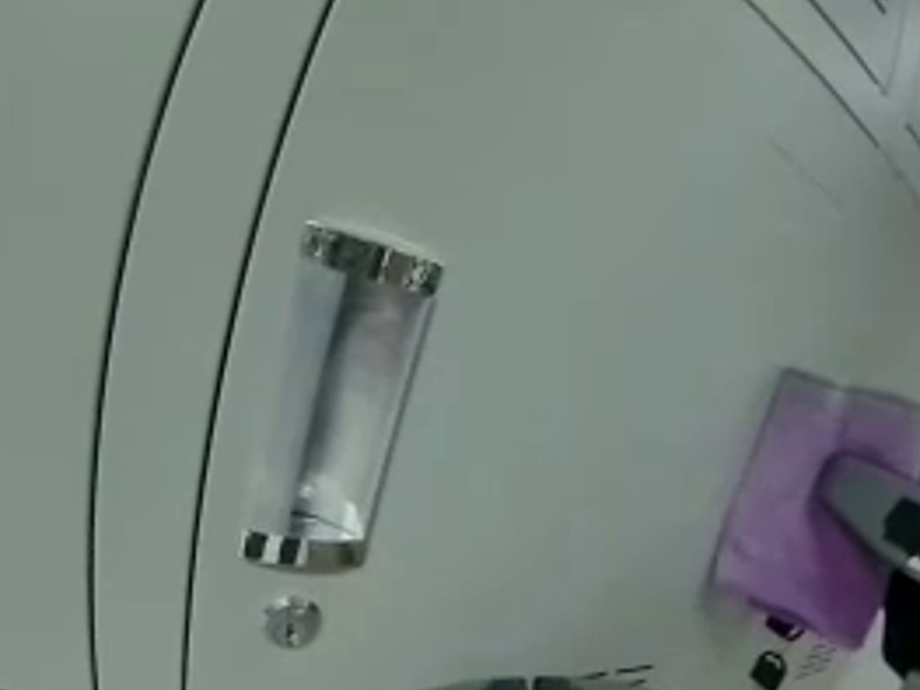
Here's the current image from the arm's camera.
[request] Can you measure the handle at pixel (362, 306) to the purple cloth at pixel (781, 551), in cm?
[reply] 23 cm
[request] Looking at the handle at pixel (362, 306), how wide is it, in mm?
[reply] 37 mm
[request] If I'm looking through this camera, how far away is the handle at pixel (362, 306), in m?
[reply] 0.15 m
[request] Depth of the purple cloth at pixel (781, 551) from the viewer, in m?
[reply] 0.24 m
